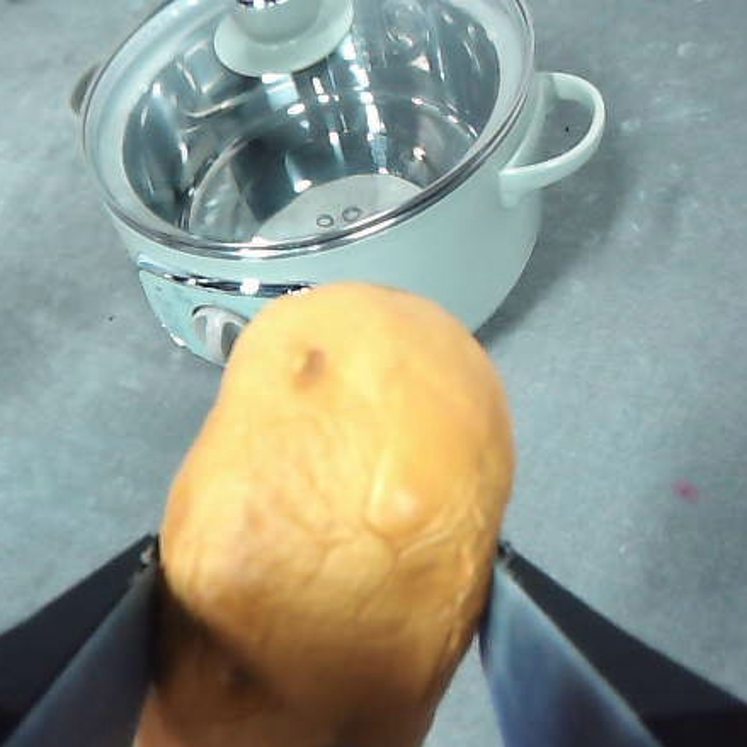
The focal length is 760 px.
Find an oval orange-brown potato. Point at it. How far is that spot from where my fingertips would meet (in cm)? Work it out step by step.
Where the fingertips would meet: pixel (336, 590), depth ≈ 12.3 cm
Oval orange-brown potato: pixel (341, 492), depth ≈ 10.2 cm
Ahead = object depth - fingertip depth = 10.2 - 12.3 = -2.1 cm
Right of the fingertips ≈ 0.0 cm
Down from the fingertips ≈ -1.8 cm
Total distance = sqrt(ahead^2 + right^2 + down^2) = sqrt((-2.1)^2 + 0.0^2 + (-1.8)^2) = 2.8 cm
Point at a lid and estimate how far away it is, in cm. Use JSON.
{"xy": [254, 126], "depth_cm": 47.9}
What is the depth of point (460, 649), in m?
0.110
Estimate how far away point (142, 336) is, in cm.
51.7
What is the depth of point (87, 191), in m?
0.603
